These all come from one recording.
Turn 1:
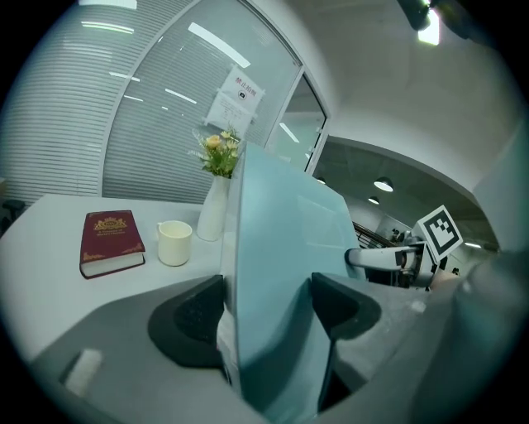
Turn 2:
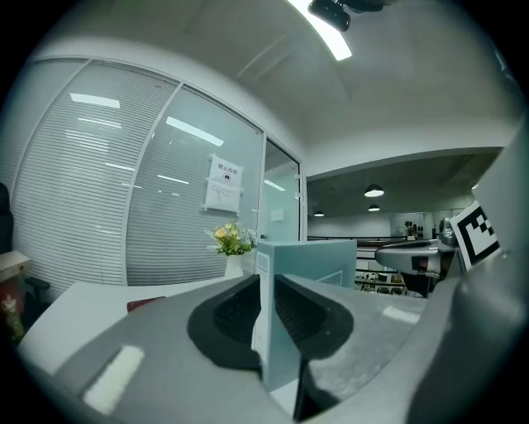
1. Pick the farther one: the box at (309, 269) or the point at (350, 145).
point at (350, 145)
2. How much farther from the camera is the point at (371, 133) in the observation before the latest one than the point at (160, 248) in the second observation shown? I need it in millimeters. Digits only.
590
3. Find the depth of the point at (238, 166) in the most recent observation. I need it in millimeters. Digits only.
1140
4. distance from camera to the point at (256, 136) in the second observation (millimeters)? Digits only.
1339
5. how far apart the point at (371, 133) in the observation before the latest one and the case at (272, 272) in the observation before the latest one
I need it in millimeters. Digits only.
2228
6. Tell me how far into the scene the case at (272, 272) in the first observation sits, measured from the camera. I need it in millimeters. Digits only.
80
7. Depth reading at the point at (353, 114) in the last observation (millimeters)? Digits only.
1566
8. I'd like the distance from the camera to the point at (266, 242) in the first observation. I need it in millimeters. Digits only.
88
